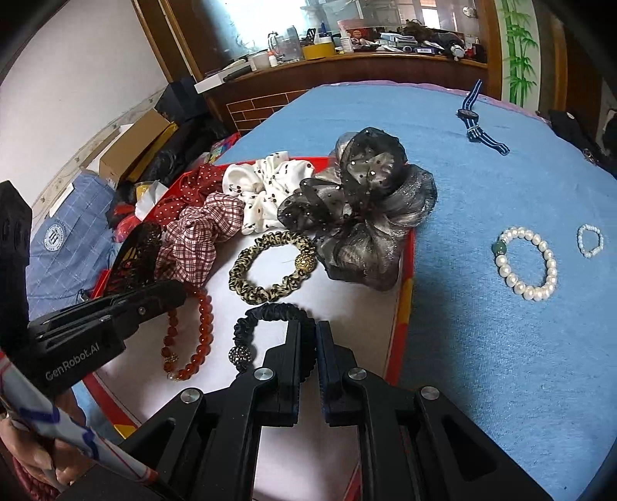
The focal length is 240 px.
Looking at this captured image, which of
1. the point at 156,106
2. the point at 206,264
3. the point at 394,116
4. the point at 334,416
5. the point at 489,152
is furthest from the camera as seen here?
the point at 156,106

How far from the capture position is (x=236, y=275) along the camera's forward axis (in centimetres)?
16.3

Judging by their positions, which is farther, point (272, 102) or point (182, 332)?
point (272, 102)

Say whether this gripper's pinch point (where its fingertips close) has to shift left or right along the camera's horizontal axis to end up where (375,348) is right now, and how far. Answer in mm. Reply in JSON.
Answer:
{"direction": "right", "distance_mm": 38}

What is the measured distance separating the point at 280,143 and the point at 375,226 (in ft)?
0.863

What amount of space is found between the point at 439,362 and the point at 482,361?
0.099 ft

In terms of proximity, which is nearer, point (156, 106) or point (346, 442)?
point (346, 442)

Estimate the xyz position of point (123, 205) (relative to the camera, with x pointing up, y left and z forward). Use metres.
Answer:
(0.245, 0.733, 0.734)

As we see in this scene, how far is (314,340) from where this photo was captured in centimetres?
12.7

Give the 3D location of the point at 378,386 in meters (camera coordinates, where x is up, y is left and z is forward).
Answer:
(-0.042, -0.026, 0.072)

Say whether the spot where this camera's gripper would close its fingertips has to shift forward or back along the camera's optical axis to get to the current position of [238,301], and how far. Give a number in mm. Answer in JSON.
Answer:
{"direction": "forward", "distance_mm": 30}

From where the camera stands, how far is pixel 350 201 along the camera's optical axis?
0.124 meters

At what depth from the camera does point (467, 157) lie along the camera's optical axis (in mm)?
212

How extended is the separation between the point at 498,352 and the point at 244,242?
0.203 meters

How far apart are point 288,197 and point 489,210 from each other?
0.179 meters

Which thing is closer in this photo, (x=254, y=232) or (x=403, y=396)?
(x=403, y=396)

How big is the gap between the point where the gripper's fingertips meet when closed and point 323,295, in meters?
0.029

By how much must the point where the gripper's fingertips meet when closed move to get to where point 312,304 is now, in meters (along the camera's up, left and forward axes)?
(0.013, -0.004, 0.018)

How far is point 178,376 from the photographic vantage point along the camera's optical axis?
0.133 metres

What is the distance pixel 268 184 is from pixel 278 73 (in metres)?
0.789

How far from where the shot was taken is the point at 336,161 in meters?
0.153

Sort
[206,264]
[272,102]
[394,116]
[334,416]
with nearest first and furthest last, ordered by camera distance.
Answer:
[334,416], [206,264], [394,116], [272,102]

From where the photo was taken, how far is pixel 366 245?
0.131 meters

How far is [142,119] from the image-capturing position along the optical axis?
0.671 m

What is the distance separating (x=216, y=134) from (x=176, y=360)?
3.827 feet

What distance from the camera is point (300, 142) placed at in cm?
30.8

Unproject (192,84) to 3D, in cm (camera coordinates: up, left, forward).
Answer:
(94.9, 58.4, 85.5)
